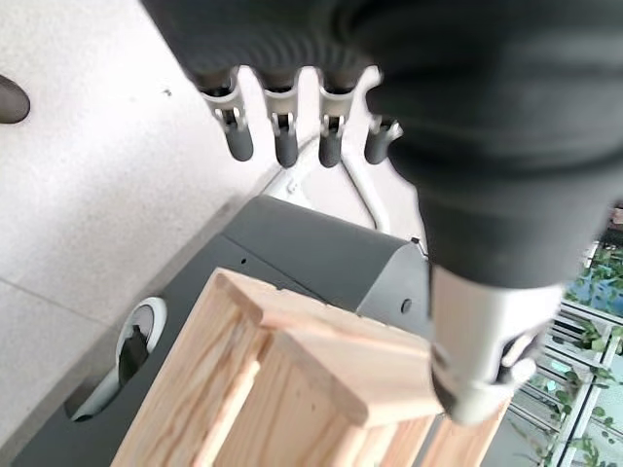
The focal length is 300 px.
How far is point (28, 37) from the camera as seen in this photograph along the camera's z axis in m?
0.385

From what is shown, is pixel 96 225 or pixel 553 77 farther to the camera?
pixel 96 225

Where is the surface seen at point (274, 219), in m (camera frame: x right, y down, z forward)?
(-0.076, -0.052, 0.511)

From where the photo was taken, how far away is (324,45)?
0.068m

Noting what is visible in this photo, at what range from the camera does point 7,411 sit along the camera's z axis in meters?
0.472

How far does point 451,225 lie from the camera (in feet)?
0.196

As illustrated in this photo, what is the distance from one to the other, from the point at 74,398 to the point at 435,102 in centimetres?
69.5

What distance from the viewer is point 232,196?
1.991 ft

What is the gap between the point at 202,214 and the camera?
57.9cm

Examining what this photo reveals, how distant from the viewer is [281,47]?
71 mm

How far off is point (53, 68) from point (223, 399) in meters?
0.518

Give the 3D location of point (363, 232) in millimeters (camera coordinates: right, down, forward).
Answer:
(62, -25, 419)

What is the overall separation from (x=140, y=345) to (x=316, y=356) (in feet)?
1.450

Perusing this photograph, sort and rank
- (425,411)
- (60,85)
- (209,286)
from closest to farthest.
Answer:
(425,411)
(209,286)
(60,85)

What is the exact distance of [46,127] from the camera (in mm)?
423

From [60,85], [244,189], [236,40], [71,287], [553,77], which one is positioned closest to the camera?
[553,77]

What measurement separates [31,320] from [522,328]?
0.632m

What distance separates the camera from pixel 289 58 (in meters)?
0.075

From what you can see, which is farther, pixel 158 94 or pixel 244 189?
pixel 244 189

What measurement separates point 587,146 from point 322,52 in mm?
56

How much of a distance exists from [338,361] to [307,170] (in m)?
0.568

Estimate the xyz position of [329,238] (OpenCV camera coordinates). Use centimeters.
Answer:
(1.5, -1.6, 43.0)

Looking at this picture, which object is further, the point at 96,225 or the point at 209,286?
the point at 96,225
